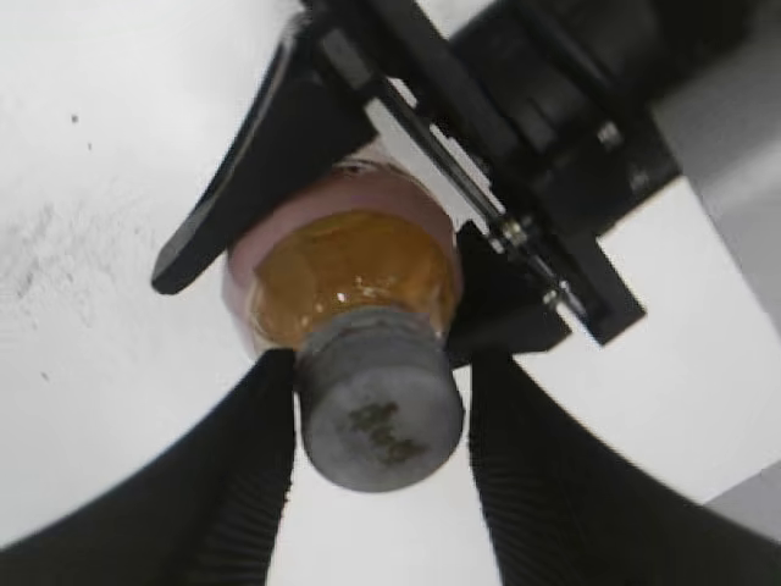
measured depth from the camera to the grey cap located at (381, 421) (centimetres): 9.8
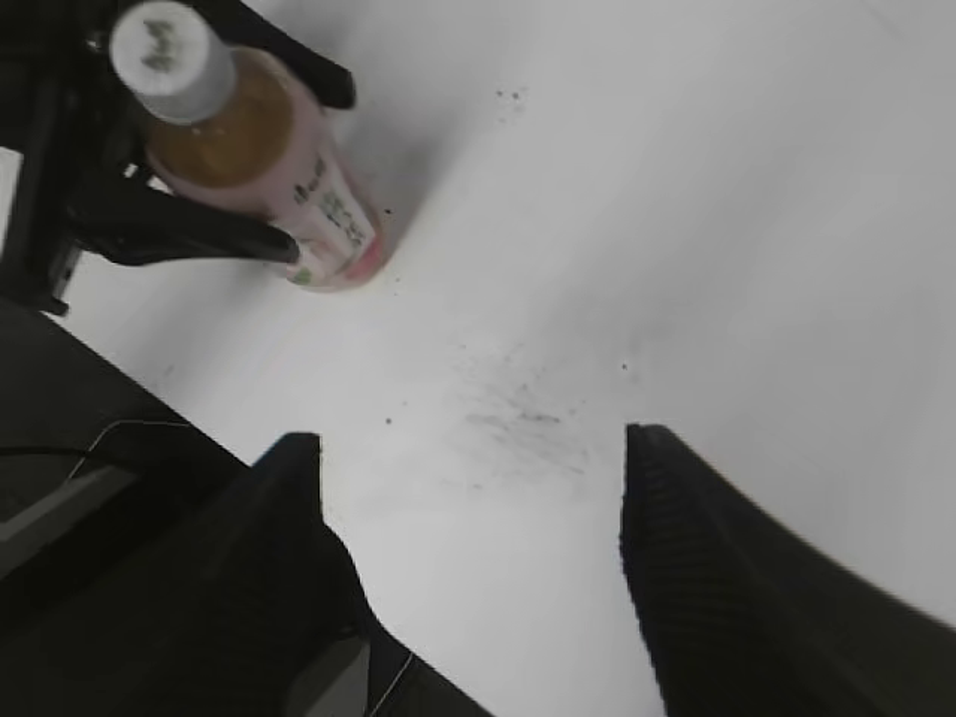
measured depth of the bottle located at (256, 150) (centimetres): 24.1
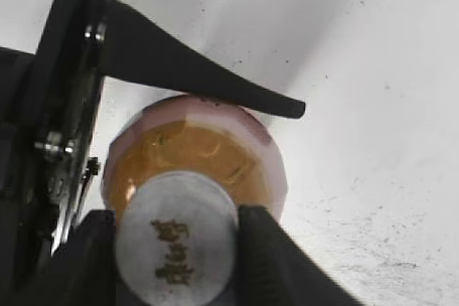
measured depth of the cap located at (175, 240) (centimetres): 11.0
